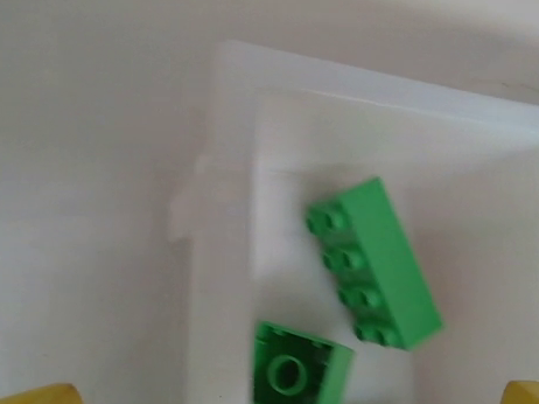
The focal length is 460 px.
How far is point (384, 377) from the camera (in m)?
0.200
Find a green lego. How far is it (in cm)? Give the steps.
Pixel: (369, 255)
Edges: (340, 194), (408, 348)
Apparent span = √((408 - 340)² + (348 - 194)²) = 168 px
Real span ≈ 6.3 cm
Distance from the camera = focal length · real span / apparent span = 460 · 6.3 / 168 = 17.2 cm
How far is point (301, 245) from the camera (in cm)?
19.2
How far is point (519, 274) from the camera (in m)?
0.160
